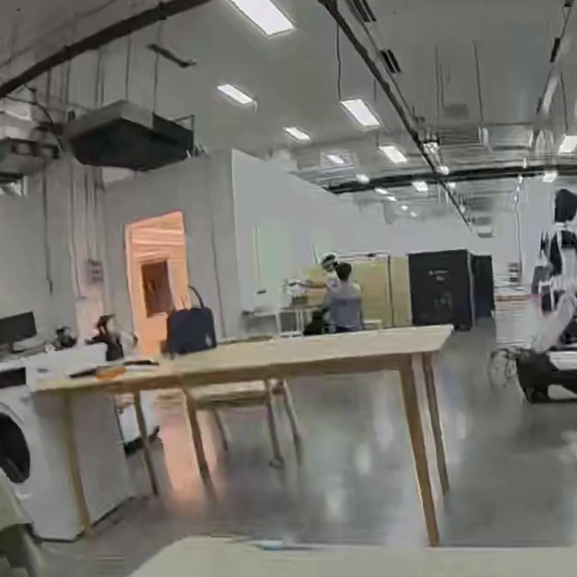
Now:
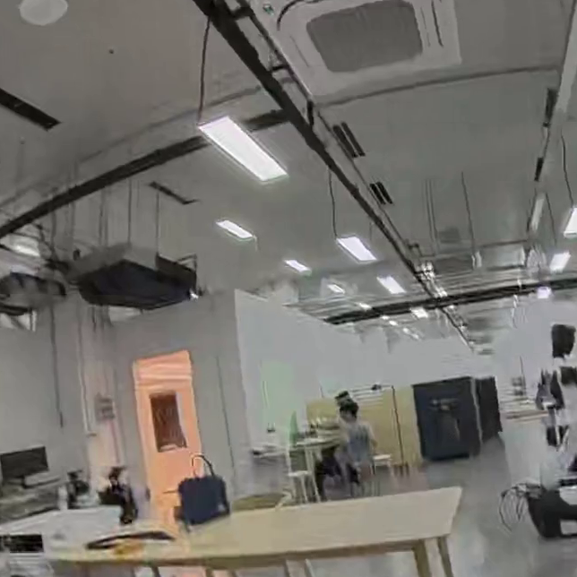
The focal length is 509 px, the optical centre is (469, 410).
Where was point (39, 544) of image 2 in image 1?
[23, 377]
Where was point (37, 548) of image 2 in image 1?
[20, 382]
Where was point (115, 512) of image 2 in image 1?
[100, 349]
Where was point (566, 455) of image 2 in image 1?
[559, 322]
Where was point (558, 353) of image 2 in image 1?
[560, 218]
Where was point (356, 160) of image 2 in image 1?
[367, 24]
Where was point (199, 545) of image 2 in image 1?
[182, 366]
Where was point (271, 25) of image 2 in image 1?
out of view
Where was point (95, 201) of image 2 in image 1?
[92, 60]
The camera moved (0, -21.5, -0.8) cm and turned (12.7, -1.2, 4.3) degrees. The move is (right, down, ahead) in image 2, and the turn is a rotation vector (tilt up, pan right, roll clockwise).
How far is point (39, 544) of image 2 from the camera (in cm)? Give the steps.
In image 1: (23, 377)
Lens distortion: too large to triangulate
Depth ~ 169.0 cm
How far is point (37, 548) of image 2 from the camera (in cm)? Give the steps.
In image 1: (20, 382)
Lens distortion: too large to triangulate
Depth ~ 168.7 cm
